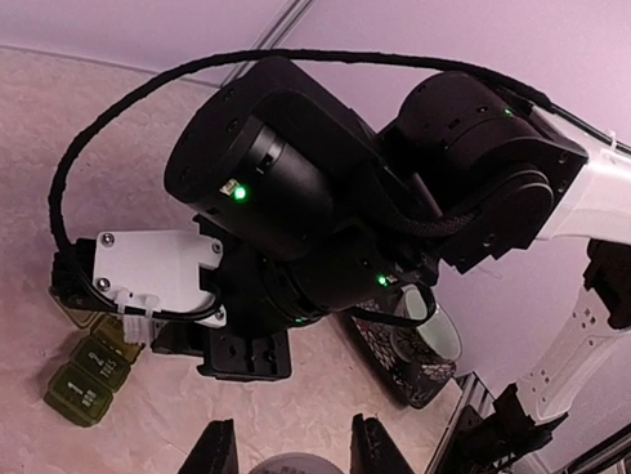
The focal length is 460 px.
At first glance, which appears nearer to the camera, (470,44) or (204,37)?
(470,44)

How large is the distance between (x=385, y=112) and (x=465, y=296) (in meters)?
0.354

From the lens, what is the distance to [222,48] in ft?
2.627

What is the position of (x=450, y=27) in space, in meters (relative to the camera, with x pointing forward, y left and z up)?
(0.707, -0.237, 0.357)

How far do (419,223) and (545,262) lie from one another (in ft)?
2.010

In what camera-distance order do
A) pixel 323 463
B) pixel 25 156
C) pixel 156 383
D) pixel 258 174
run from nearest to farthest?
pixel 323 463, pixel 258 174, pixel 156 383, pixel 25 156

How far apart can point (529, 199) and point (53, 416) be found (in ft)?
1.002

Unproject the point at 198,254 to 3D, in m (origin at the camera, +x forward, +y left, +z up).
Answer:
(0.241, 0.063, -0.010)

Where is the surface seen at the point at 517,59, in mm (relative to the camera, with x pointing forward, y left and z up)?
(664, -337, 287)

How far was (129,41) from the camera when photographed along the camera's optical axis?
637mm

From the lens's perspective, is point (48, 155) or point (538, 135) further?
point (48, 155)

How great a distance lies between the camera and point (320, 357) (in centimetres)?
50.5

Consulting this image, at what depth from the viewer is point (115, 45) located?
62.2cm

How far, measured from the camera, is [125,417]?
0.293 metres

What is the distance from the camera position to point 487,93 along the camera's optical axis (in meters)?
0.185

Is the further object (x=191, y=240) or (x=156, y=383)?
(x=156, y=383)

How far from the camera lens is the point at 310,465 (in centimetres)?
8.7

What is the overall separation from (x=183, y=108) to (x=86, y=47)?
18.5cm

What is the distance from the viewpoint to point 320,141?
166 mm

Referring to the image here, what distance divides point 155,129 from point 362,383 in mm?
425

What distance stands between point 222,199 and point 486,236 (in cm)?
11.2

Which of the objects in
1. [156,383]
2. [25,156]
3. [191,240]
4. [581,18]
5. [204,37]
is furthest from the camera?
[204,37]

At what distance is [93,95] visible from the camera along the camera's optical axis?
20.68 inches
